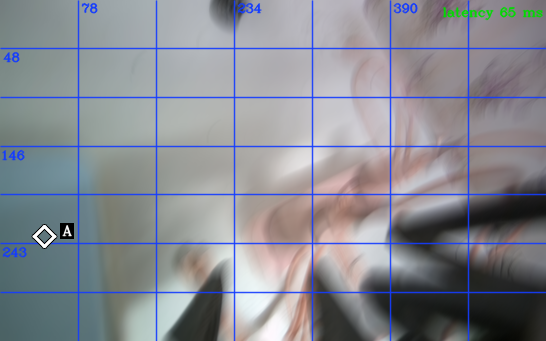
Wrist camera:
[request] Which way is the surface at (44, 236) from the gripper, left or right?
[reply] Left
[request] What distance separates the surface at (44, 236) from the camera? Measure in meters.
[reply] Roughly 0.090 m
